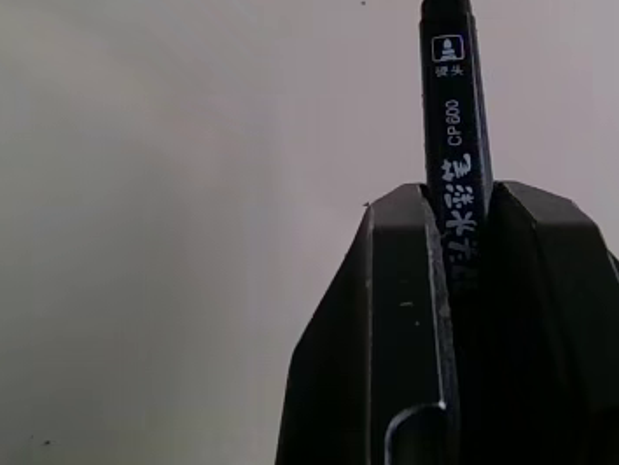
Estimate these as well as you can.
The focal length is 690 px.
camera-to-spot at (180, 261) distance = 6 inches
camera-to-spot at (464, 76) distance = 4 inches
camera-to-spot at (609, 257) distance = 3 inches
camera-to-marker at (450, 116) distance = 4 inches
